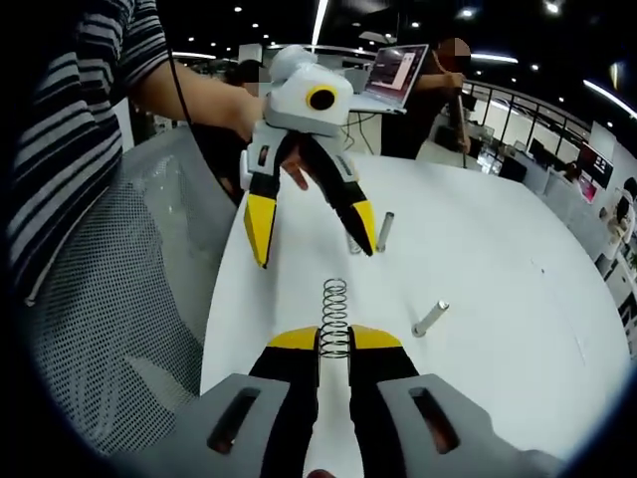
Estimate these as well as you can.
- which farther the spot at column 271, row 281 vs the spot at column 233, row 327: spot at column 271, row 281
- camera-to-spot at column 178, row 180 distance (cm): 22
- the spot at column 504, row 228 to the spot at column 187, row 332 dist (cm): 62
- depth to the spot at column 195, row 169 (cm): 25
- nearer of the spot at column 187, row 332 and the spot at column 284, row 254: spot at column 187, row 332
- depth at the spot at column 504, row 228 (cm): 37
